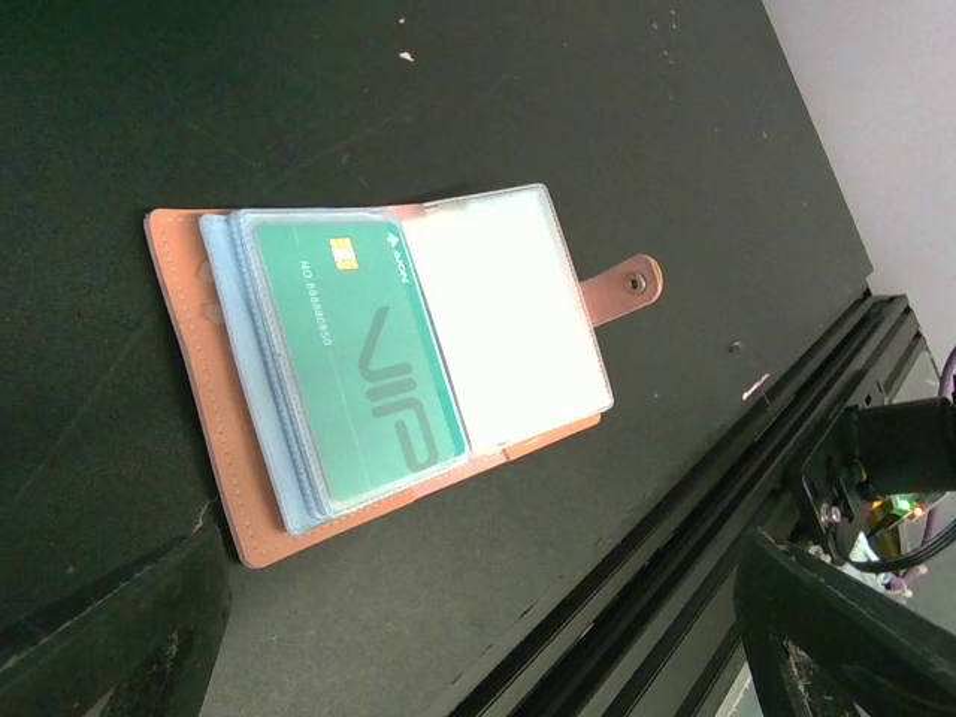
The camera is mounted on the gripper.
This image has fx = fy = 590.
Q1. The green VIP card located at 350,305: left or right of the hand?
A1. Left for the green VIP card located at 350,305.

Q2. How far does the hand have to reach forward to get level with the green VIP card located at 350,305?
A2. 104 mm or so.

